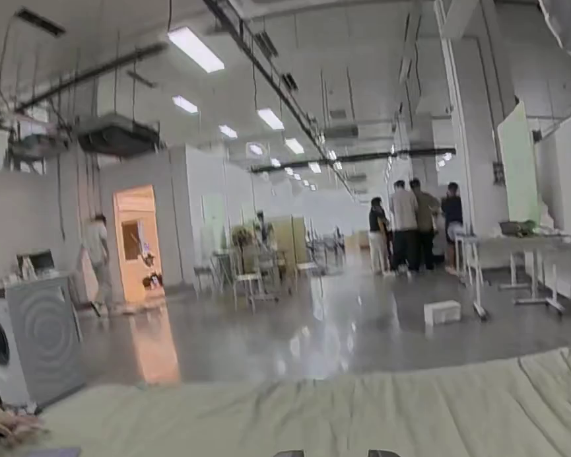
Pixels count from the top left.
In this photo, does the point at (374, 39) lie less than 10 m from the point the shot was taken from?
yes
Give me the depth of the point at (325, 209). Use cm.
765.5 cm
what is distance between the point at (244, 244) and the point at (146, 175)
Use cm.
268.0 cm
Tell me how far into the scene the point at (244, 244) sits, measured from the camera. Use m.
6.748 m
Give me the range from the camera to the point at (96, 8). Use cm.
489.5 cm
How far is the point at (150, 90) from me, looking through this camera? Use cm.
744.4 cm
